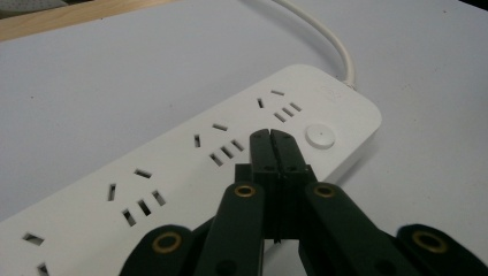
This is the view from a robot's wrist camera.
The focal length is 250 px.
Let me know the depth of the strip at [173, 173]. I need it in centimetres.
10.7 cm.
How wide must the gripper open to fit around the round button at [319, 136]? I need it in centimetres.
1.4 cm.
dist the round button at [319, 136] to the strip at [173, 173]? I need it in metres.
0.071 m.
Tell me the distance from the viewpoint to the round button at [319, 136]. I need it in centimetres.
12.3 cm.
